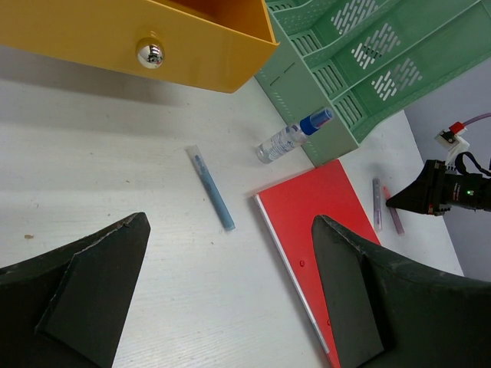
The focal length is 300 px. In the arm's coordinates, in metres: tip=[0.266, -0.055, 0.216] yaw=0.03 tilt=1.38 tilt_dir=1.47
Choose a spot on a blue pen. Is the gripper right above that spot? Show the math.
Blue pen: at (198, 162)
Spot straight below the gripper: (124, 276)
Gap right in the picture ≈ 0.065 m
Gap up in the picture ≈ 0.147 m
Picture right, in the arm's axes = (cos(yaw), sin(yaw)) = (cos(0.03), sin(0.03)) = (1.000, 0.030)
Picture up, in the arm's axes = (-sin(yaw), cos(yaw)) = (-0.030, 1.000)
Move = gap right × picture right + gap up × picture up = 0.065 × (1.000, 0.030) + 0.147 × (-0.030, 1.000) = (0.061, 0.149) m
New position = tip + move = (0.266, -0.055) + (0.061, 0.149) = (0.327, 0.094) m
Distance to move = √(0.061² + 0.149²) = 0.161 m
Lined up (within 0.02 m)? 0.161 ≥ 0.02, so no
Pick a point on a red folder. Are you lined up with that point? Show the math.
Red folder: at (323, 191)
Spot straight below the gripper: (124, 276)
Gap right in the picture ≈ 0.293 m
Gap up in the picture ≈ 0.165 m
Picture right, in the arm's axes = (cos(yaw), sin(yaw)) = (cos(0.03), sin(0.03)) = (1.000, 0.030)
Picture up, in the arm's axes = (-sin(yaw), cos(yaw)) = (-0.030, 1.000)
Move = gap right × picture right + gap up × picture up = 0.293 × (1.000, 0.030) + 0.165 × (-0.030, 1.000) = (0.288, 0.174) m
New position = tip + move = (0.266, -0.055) + (0.288, 0.174) = (0.554, 0.119) m
Distance to move = √(0.288² + 0.174²) = 0.336 m
Lined up (within 0.02 m)? 0.336 ≥ 0.02, so no
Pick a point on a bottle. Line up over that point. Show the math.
Bottle: at (294, 136)
Spot straight below the gripper: (124, 276)
Gap right in the picture ≈ 0.167 m
Gap up in the picture ≈ 0.186 m
Picture right, in the arm's axes = (cos(yaw), sin(yaw)) = (cos(0.03), sin(0.03)) = (1.000, 0.030)
Picture up, in the arm's axes = (-sin(yaw), cos(yaw)) = (-0.030, 1.000)
Move = gap right × picture right + gap up × picture up = 0.167 × (1.000, 0.030) + 0.186 × (-0.030, 1.000) = (0.161, 0.191) m
New position = tip + move = (0.266, -0.055) + (0.161, 0.191) = (0.427, 0.136) m
Distance to move = √(0.161² + 0.191²) = 0.250 m
Already lined up (within 0.02 m)? 0.250 ≥ 0.02, so no
